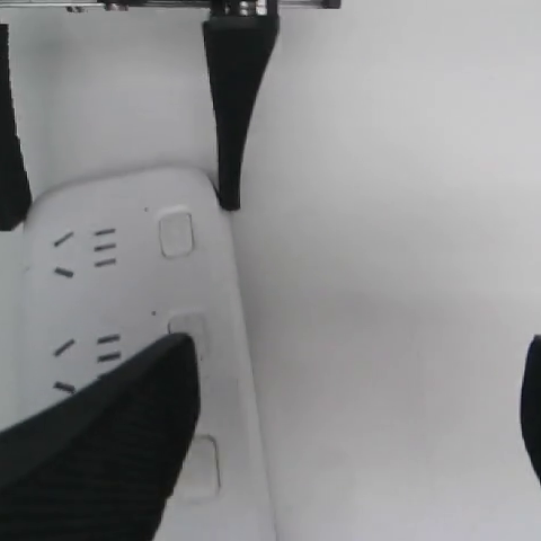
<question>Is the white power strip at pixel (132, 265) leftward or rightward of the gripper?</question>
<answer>left</answer>
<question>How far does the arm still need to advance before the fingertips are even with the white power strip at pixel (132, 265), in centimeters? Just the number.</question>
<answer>9</answer>
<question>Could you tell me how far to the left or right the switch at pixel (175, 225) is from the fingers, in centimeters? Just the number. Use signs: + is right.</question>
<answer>-7</answer>
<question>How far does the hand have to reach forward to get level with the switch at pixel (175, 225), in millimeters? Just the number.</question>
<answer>96</answer>
